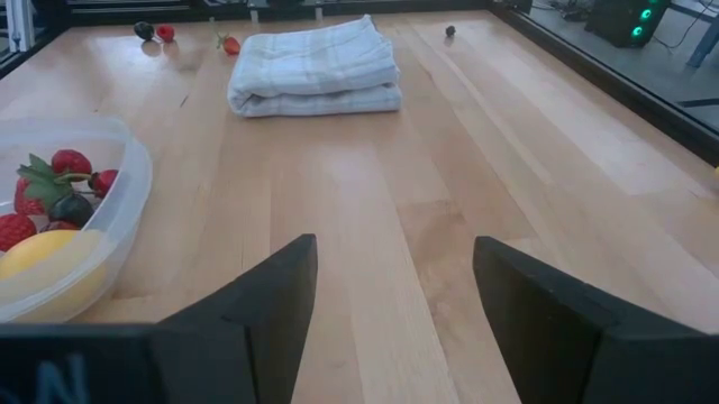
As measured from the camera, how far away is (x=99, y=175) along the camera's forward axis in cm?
26.2

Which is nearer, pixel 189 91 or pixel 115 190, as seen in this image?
pixel 115 190

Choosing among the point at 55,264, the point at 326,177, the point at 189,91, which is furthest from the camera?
the point at 189,91

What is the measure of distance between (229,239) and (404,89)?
0.27 meters

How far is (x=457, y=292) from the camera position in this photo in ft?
0.73

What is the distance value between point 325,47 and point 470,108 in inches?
6.70

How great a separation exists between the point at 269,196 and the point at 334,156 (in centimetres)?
7.1

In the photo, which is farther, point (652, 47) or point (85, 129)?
point (652, 47)

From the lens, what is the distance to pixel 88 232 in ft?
0.63

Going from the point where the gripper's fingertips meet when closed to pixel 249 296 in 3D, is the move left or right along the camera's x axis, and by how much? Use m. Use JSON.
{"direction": "left", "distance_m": 0.032}

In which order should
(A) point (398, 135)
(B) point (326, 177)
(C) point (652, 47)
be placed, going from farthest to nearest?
(C) point (652, 47) → (A) point (398, 135) → (B) point (326, 177)

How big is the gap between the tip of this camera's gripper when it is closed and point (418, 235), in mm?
149

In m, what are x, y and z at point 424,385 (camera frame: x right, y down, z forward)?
(0.033, 0.092, 0.181)

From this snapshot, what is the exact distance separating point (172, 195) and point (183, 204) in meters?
0.02

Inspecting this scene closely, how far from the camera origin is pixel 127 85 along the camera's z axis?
1.383 feet

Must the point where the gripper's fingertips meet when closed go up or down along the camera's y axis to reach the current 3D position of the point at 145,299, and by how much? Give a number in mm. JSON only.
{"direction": "down", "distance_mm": 40}

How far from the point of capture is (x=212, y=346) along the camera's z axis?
0.05m

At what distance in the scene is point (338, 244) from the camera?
0.25m

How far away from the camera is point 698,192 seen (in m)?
0.29

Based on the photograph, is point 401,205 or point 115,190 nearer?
point 115,190

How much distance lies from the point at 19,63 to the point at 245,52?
1.002 ft

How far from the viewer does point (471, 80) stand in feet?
1.43

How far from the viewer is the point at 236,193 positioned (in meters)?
0.29

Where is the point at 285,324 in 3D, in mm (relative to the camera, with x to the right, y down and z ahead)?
(-16, 28, 82)

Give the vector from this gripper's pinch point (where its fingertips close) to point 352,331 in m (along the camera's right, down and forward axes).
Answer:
(-0.014, 0.054, 0.094)

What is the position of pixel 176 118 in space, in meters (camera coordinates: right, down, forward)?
(-0.184, -0.084, 0.370)

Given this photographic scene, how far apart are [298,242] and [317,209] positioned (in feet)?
0.56
